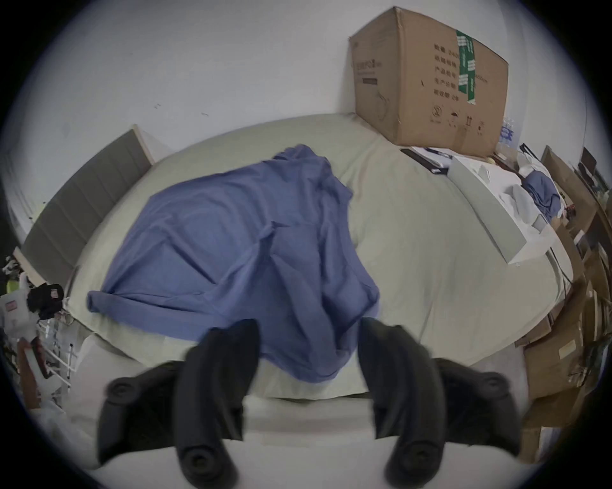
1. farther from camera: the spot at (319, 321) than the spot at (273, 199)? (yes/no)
no
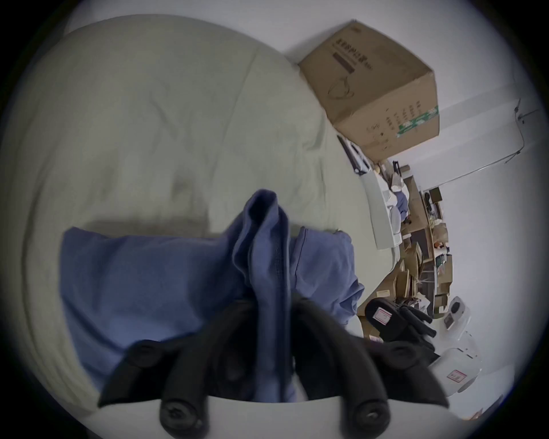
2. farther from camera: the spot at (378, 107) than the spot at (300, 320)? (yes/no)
yes
